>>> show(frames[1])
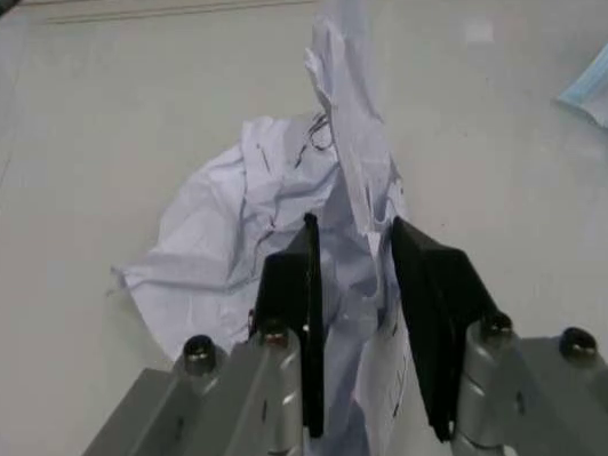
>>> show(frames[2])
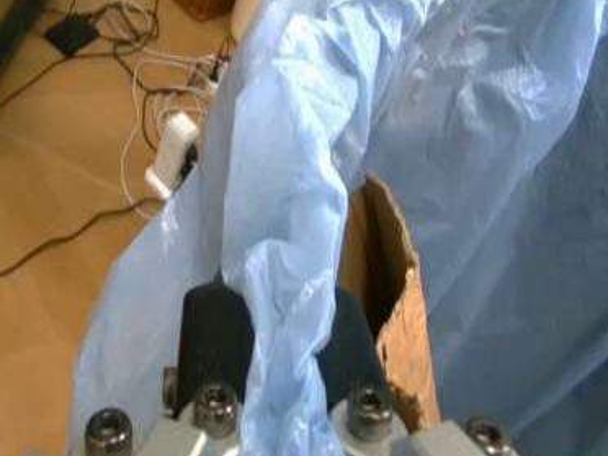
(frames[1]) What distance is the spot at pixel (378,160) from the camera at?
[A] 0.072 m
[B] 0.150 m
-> [B]
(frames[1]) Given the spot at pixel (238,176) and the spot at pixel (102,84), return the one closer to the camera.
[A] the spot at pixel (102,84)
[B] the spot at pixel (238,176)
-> [B]
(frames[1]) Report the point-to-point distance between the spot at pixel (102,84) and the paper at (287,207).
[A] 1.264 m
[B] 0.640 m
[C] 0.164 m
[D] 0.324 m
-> [C]
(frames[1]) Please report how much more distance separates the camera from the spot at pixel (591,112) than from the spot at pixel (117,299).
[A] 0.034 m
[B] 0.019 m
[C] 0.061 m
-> [A]
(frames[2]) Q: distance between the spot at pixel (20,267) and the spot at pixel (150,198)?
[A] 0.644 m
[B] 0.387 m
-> [B]
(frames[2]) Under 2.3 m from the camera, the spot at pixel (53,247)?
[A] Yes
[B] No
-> [A]
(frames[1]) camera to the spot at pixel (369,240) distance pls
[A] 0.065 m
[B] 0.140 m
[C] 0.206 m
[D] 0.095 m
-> [B]
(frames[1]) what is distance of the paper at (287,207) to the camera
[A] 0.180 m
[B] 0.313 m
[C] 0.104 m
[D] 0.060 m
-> [A]
